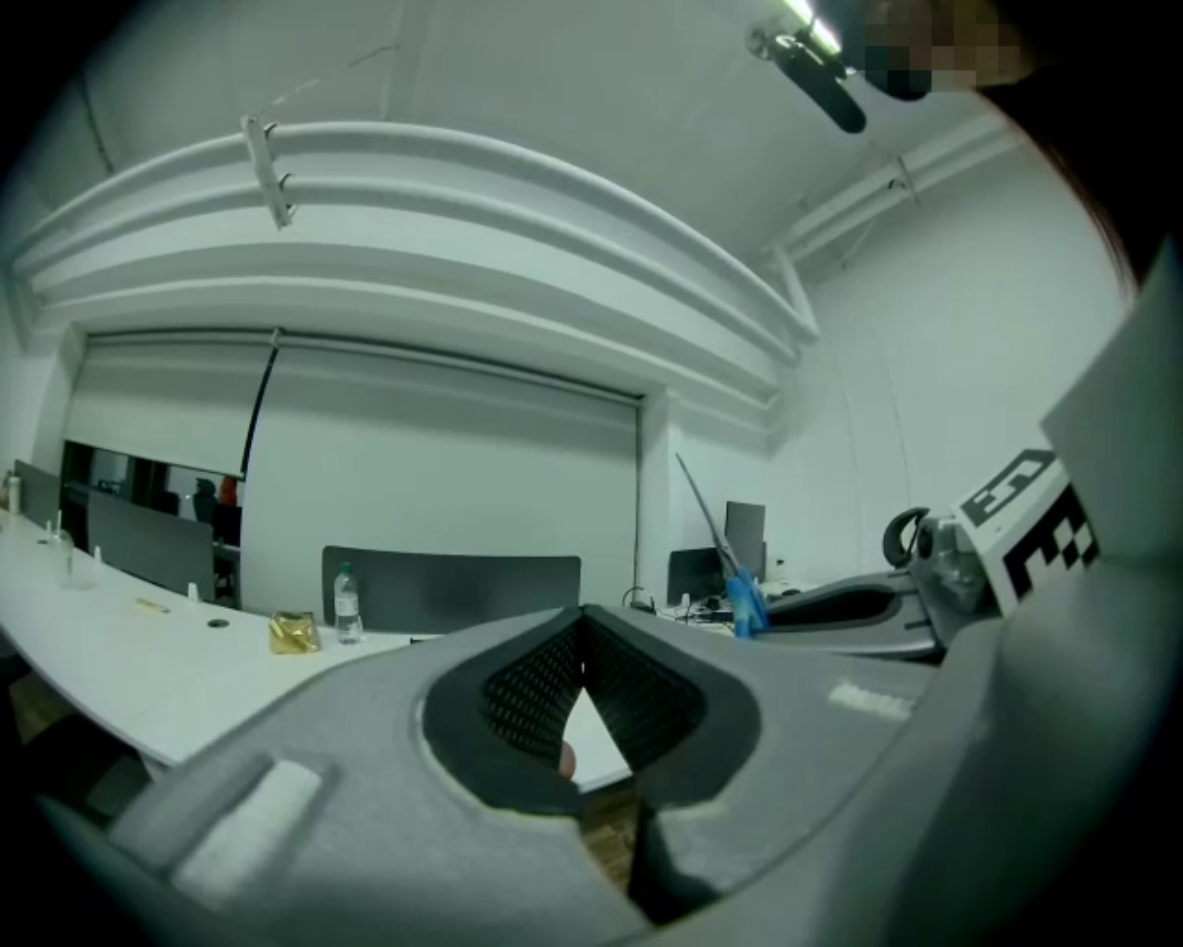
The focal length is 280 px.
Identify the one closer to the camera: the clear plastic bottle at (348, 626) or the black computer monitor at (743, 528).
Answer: the clear plastic bottle
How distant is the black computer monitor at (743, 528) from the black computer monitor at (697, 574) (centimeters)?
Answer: about 30.0 cm
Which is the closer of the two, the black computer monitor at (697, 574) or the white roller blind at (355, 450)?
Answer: the white roller blind
